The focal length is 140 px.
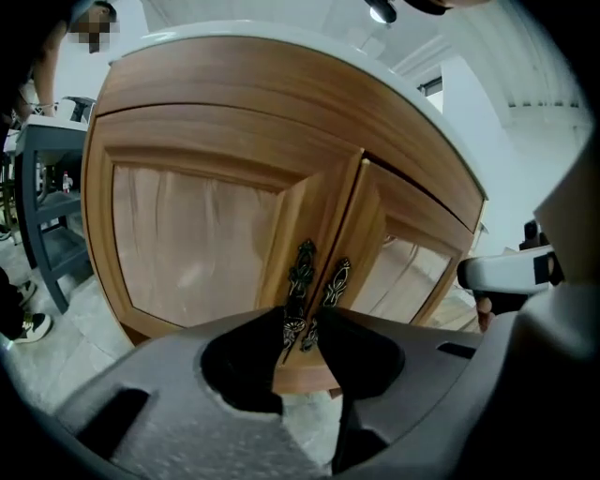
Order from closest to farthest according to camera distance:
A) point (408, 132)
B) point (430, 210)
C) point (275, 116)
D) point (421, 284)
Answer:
point (275, 116) < point (408, 132) < point (430, 210) < point (421, 284)

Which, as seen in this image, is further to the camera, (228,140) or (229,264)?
(229,264)

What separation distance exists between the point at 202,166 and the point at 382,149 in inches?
5.55

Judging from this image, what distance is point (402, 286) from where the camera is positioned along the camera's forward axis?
0.525 ft

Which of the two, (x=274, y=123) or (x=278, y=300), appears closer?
(x=274, y=123)

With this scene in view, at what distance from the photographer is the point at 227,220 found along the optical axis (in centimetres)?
10.3

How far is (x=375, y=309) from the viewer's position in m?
0.167

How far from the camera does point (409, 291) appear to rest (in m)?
0.166

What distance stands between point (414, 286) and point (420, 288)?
0.019 metres

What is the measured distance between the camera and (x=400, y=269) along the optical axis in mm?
149

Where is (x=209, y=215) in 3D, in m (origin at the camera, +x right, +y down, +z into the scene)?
(-0.072, -0.018, 0.100)

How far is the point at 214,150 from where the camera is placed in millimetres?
76

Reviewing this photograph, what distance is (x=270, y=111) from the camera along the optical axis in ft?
0.229

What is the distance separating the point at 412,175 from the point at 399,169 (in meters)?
0.017

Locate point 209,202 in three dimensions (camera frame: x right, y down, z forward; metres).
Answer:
(-0.071, -0.027, 0.098)

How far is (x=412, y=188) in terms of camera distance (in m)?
0.112

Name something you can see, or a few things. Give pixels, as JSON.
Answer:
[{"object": "ornate dark metal handle", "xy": [302, 273]}]

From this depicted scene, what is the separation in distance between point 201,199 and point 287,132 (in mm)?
81
